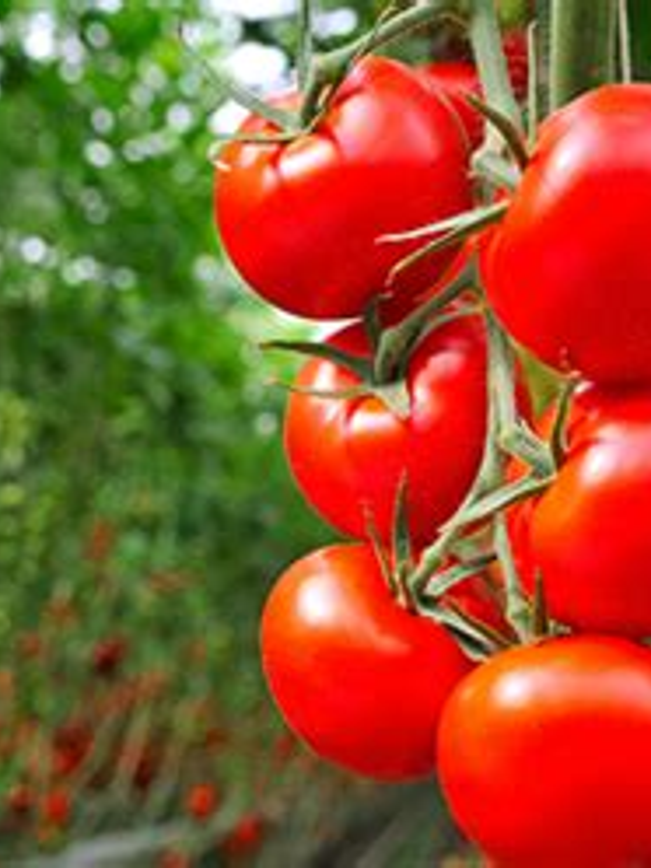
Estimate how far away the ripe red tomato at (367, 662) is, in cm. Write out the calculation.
Edges: (272, 586), (435, 766)
True span ≈ 7.5 cm
Span in pixels = sqrt((435 - 272)^2 + (766 - 586)^2) = 243 px
Focal length ≈ 1460 px
Distance = focal length * true span / span in pixels = 1460 * 7.5 / 243 = 45.1 cm
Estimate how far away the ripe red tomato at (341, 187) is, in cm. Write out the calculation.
Edges: (360, 60), (358, 316)
True span ≈ 7.9 cm
Span in pixels = sqrt((360 - 358)^2 + (316 - 60)^2) = 256 px
Distance = focal length * true span / span in pixels = 1460 * 7.9 / 256 = 45.1 cm
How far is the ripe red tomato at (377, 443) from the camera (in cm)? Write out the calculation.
Edges: (431, 331), (431, 539)
True span ≈ 6.4 cm
Span in pixels = 539 - 331 = 208 px
Distance = focal length * true span / span in pixels = 1460 * 6.4 / 208 = 44.9 cm
